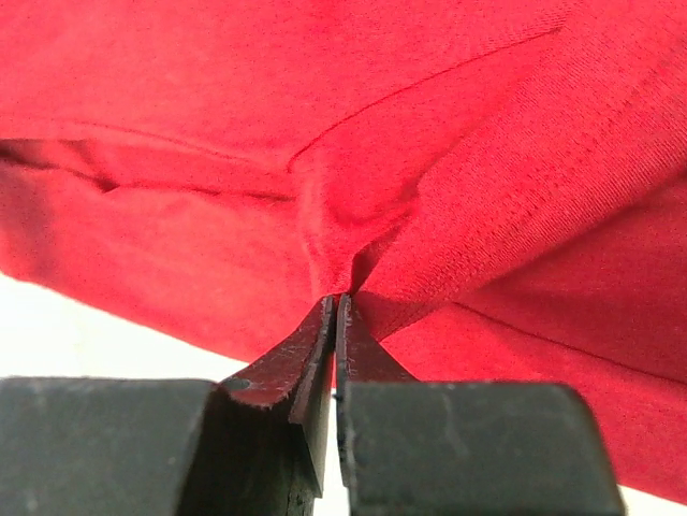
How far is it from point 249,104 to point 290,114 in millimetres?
26

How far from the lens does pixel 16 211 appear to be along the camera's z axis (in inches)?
13.66

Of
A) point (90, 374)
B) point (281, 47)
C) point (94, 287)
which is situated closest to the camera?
point (281, 47)

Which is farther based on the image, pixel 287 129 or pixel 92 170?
pixel 92 170

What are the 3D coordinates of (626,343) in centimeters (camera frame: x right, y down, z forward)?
(9.4, 3.0, 14.3)

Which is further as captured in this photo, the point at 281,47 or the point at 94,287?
the point at 94,287

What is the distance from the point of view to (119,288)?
305 mm

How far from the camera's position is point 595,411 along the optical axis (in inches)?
6.05

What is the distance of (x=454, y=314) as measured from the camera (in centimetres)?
17.2

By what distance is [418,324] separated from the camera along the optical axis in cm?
18.1

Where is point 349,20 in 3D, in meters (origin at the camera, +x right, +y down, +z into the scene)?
(-0.001, -0.091, 0.163)

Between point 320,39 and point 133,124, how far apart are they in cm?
13.4

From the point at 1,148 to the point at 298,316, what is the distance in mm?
296

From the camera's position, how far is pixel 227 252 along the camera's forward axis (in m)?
0.234

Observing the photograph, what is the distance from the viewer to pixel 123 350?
341 mm

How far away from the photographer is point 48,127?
276mm

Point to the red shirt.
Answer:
[354, 161]

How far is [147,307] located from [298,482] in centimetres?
26.1
